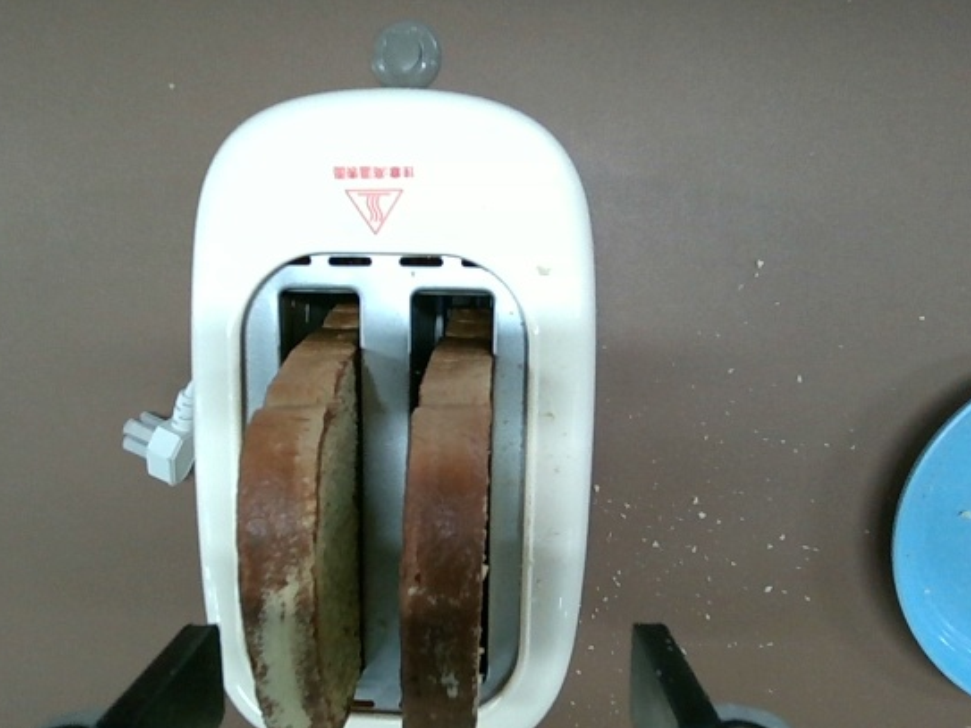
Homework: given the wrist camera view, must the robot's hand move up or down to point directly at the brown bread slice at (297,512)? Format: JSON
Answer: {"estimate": "up"}
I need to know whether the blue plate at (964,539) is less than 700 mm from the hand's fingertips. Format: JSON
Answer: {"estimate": true}
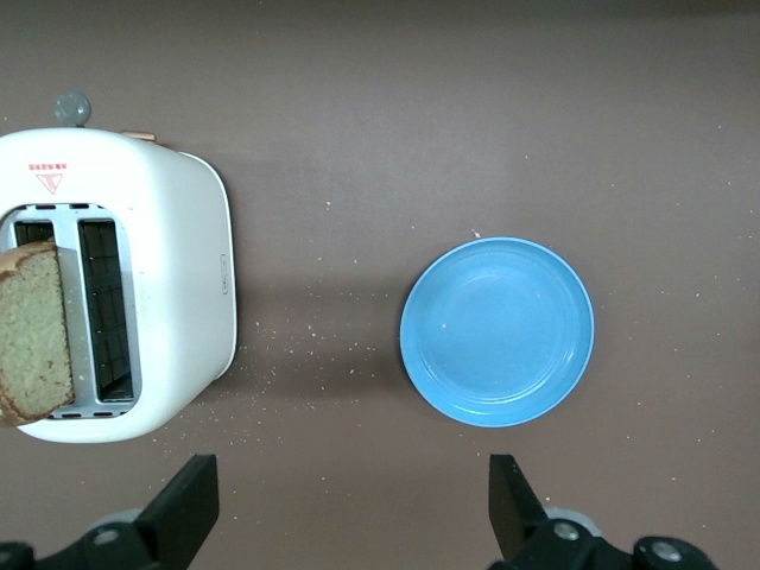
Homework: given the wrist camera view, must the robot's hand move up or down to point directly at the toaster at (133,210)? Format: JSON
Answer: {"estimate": "up"}
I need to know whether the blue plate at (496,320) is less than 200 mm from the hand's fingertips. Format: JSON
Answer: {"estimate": false}
